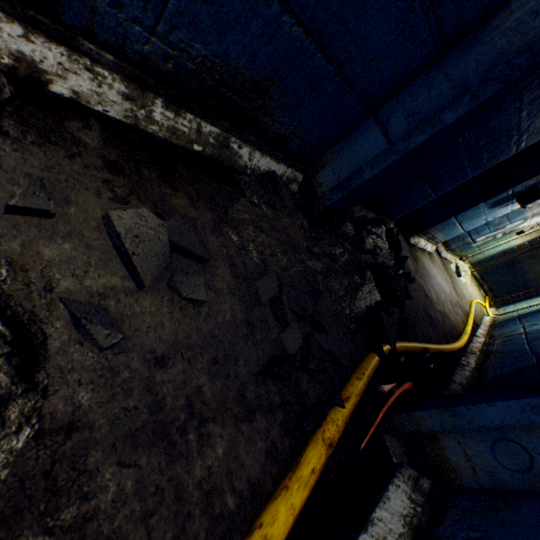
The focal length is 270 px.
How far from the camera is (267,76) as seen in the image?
1.04 meters

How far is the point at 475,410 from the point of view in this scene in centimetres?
106

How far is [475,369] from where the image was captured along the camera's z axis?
268 centimetres

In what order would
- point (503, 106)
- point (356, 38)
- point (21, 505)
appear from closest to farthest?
point (21, 505) → point (356, 38) → point (503, 106)

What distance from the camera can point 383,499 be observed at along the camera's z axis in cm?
104

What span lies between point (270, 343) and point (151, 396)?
0.47 metres

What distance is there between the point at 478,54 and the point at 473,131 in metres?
0.88

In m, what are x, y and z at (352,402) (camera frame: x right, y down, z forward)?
(0.34, 0.56, 1.13)

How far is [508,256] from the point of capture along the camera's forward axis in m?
9.89

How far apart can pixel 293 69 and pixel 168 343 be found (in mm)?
1094

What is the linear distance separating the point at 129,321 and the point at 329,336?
0.95 metres

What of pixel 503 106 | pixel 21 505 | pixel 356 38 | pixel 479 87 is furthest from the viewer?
pixel 503 106

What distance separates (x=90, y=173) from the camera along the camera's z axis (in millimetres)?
805

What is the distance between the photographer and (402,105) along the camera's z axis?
1312mm

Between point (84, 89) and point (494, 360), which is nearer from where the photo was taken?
point (84, 89)

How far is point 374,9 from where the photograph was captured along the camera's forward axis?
37.0 inches

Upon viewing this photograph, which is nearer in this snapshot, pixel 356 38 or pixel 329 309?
pixel 356 38

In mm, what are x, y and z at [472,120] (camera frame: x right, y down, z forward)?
(886, -657, 1184)

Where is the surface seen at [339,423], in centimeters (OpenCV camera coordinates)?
(26, 58, 102)

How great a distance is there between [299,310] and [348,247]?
802 mm

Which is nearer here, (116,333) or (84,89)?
(116,333)

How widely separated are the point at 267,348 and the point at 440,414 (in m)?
0.80

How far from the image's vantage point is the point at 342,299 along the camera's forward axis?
1.55 metres
